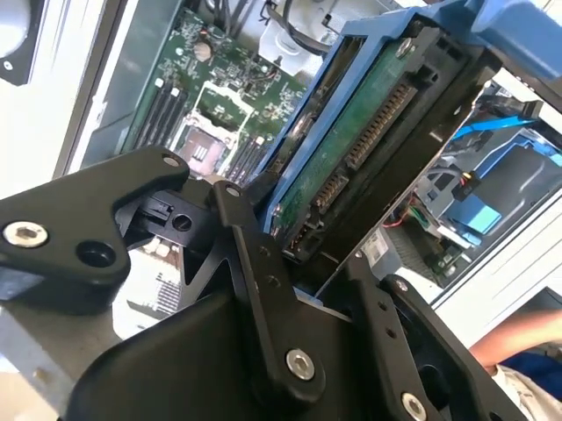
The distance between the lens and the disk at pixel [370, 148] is 9.3 centimetres.
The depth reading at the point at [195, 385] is 5.8 centimetres.
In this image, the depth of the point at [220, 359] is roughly 6.5 centimetres.
